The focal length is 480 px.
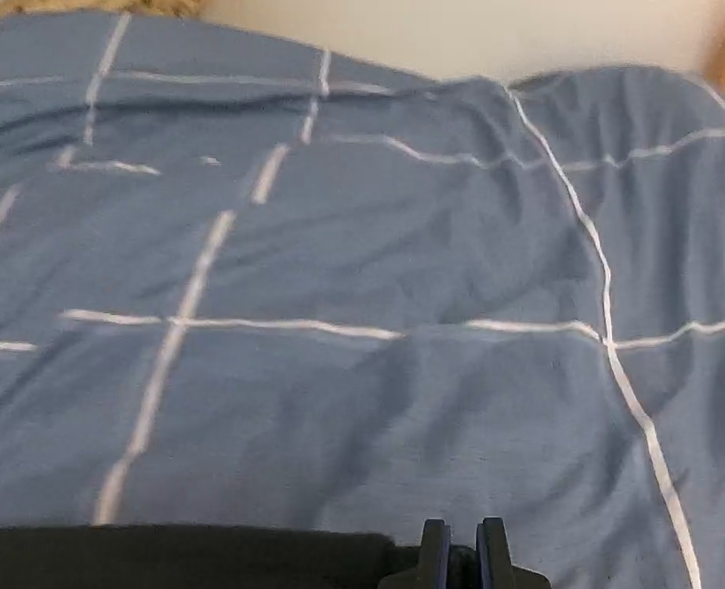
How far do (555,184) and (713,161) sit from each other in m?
0.229

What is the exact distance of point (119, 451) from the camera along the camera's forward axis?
10.03 inches

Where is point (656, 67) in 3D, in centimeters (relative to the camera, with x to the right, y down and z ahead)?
(48.8, -44.7, 69.2)

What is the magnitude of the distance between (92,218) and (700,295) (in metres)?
0.551

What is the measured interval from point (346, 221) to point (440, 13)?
0.652 m

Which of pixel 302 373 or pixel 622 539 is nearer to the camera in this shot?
pixel 622 539

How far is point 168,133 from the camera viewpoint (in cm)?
56.2

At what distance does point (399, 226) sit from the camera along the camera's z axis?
1.368 ft

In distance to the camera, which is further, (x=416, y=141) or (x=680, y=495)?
(x=416, y=141)

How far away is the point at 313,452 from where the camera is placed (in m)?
0.264

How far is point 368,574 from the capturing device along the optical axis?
14.0 centimetres

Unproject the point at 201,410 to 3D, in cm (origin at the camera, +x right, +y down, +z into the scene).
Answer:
(-10.2, 6.6, 28.3)

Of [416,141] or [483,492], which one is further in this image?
[416,141]

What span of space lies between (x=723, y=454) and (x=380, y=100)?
0.655m

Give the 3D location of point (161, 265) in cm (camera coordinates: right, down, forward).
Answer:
(-15.4, -2.8, 35.1)

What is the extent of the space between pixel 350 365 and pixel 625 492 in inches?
7.48

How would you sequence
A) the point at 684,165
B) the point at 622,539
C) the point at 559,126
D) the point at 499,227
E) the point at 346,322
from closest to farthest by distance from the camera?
the point at 622,539 → the point at 346,322 → the point at 499,227 → the point at 684,165 → the point at 559,126

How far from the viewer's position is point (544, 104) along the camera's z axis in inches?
27.69

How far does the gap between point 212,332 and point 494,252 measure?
235 mm

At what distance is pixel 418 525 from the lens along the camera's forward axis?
0.720ft

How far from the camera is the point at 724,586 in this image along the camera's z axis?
0.573 ft

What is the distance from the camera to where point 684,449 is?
0.252 metres

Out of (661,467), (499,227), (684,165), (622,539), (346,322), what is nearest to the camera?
(622,539)
